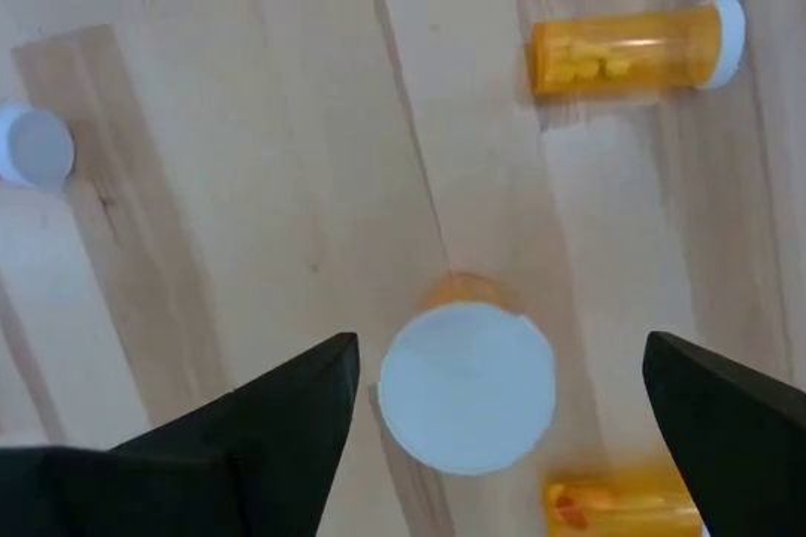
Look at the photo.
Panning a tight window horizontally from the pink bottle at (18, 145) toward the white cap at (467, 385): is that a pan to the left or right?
Right.
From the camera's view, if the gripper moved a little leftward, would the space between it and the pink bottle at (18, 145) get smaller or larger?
Smaller.
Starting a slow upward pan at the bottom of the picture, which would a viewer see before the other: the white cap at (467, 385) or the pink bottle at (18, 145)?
The white cap.
